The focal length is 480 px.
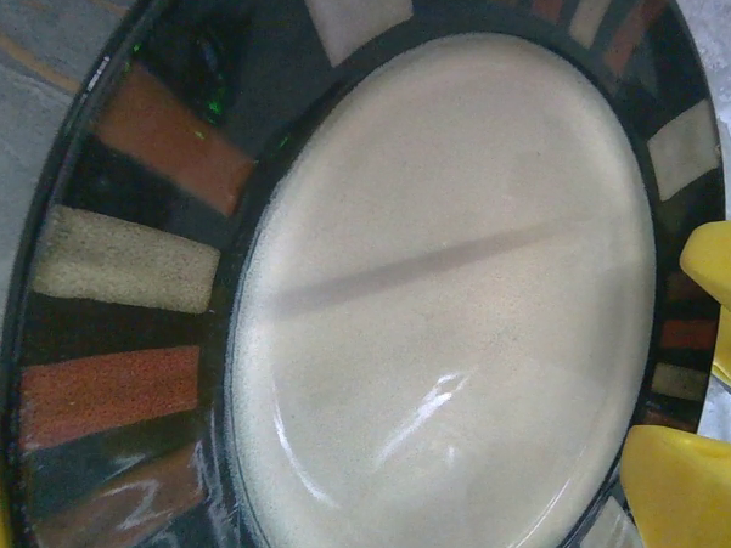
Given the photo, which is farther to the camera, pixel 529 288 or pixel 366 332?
pixel 529 288

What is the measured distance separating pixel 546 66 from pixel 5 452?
0.140 m

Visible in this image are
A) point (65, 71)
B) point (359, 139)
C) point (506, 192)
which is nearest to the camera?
point (65, 71)

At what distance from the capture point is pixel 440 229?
0.398ft

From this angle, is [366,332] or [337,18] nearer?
[337,18]

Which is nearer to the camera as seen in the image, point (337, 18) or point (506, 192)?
point (337, 18)

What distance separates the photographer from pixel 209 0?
0.079 meters

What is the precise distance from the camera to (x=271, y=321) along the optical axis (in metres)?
0.102

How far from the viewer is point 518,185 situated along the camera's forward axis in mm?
131

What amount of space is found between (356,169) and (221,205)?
0.031 meters

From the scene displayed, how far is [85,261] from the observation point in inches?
3.14

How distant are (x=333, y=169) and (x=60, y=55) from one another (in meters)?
0.053

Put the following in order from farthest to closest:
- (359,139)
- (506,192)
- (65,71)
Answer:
(506,192) > (359,139) > (65,71)

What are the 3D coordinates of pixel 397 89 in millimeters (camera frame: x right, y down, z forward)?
(7, -41, 106)

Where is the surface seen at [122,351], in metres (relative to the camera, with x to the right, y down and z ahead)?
(-0.042, 0.013, 0.083)

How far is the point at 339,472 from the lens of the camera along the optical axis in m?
0.114

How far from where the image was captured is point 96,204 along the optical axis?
0.079 m

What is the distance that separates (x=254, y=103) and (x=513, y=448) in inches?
4.69

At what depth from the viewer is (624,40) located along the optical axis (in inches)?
4.94

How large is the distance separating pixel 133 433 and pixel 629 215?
147mm

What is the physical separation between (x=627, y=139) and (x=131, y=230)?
0.446 feet

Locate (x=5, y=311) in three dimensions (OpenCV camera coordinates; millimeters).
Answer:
(-63, 7, 83)

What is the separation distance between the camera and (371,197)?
110 mm
